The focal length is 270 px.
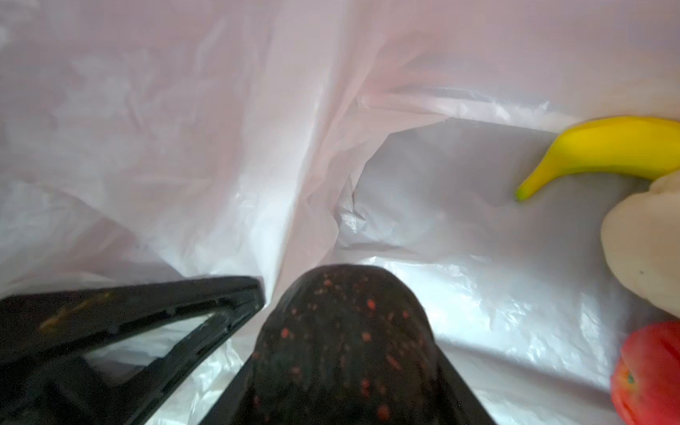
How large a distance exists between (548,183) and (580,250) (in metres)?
0.048

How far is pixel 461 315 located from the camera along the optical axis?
21.3 cm

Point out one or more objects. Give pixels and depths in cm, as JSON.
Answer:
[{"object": "yellow banana", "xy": [633, 150], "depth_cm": 16.9}, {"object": "dark speckled oval fruit", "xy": [344, 369], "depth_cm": 6.2}]

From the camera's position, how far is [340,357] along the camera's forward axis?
0.064 metres

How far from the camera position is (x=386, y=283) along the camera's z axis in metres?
0.080

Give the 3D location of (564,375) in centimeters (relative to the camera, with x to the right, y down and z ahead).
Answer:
(15.3, 10.3, 18.2)

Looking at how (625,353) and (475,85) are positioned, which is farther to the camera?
(475,85)

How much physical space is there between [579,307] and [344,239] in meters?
0.181

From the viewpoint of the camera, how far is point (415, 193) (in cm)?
23.7

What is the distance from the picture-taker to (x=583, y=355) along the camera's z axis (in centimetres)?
17.9

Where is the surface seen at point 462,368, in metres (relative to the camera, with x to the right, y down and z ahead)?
(0.096, 0.113, 0.209)

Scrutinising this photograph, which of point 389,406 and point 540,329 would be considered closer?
point 389,406

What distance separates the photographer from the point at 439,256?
0.734 ft

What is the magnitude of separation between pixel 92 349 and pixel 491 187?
24.1 cm

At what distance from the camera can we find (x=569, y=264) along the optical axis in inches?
7.31

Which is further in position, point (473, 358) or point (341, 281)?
point (473, 358)

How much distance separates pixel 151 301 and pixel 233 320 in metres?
0.034

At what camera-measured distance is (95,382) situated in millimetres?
94
